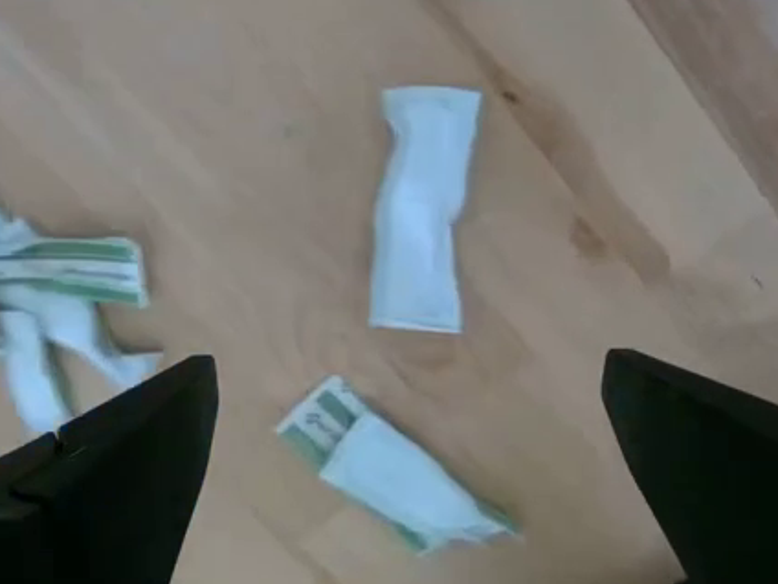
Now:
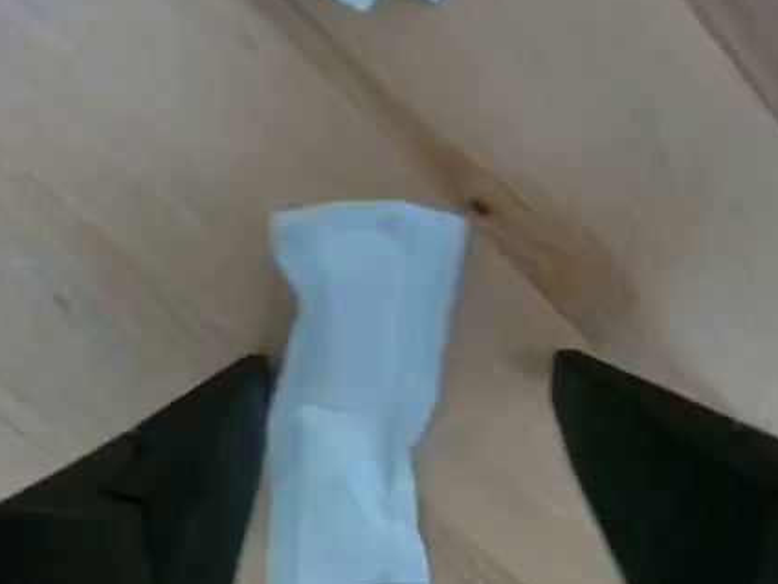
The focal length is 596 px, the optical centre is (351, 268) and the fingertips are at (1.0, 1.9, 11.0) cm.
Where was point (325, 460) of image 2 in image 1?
[404, 230]
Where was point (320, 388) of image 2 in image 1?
[404, 188]
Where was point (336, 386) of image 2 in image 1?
[412, 187]
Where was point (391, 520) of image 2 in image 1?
[438, 269]
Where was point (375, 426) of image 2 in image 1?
[431, 211]
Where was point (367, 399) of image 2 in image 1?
[428, 195]
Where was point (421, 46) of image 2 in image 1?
[488, 11]
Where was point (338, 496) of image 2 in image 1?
[410, 252]
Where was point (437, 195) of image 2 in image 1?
[491, 89]
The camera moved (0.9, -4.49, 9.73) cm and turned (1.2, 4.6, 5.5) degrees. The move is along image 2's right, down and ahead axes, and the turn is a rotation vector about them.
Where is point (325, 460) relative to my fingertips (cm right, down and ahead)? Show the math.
Same point in image 1: (404, 230)
Lens distortion: small
Corrected for the turn = (404, 230) rotated by (-1.2, -4.6, -5.5) degrees = (353, 240)
Disparity in y = 240 − 460 = -220 px
Pixels from centre = 240 − 268 = -28 px
Depth = (focal length × move down − pixels from centre × move ahead) ÷ disparity = (596 × (-4.49) − (-28) × 9.73) ÷ (-220) = (-2676.04 − (-272.44)) ÷ (-220) = -2403.6 ÷ (-220) = 10.9 cm
Right of the camera = (x − centre x) × depth ÷ focal length = (325 − 351) × 10.9 ÷ 596 = -0.5 cm
Down from the camera = (y − centre y) × depth ÷ focal length = (460 − 268) × 10.9 ÷ 596 = 3.5 cm
Offset = (right, down, depth) − fingertips = (-0.5, 3.5, 10.9) − (1.0, 1.9, 11.0) = (-1.5, 1.6, -0.1) cm
Would closing now pinch that exact spot? maybe
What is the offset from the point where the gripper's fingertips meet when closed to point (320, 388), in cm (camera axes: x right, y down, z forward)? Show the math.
Same point in image 1: (404, 188)
Lens distortion: small
Corrected for the turn = (404, 188) rotated by (-1.2, -4.6, -5.5) degrees = (349, 199)
Disparity in y = 199 − 388 = -189 px
Pixels from centre = 199 − 268 = -69 px
Depth = (focal length × move down − pixels from centre × move ahead) ÷ disparity = (596 × (-4.49) − (-69) × 9.73) ÷ (-189) = (-2676.04 − (-671.37)) ÷ (-189) = -2004.67 ÷ (-189) = 10.6 cm
Right of the camera = (x − centre x) × depth ÷ focal length = (320 − 351) × 10.6 ÷ 596 = -0.6 cm
Down from the camera = (y − centre y) × depth ÷ focal length = (388 − 268) × 10.6 ÷ 596 = 2.1 cm
Offset = (right, down, depth) − fingertips = (-0.6, 2.1, 10.6) − (1.0, 1.9, 11.0) = (-1.6, 0.2, -0.4) cm
Would closing now pinch that exact spot? yes
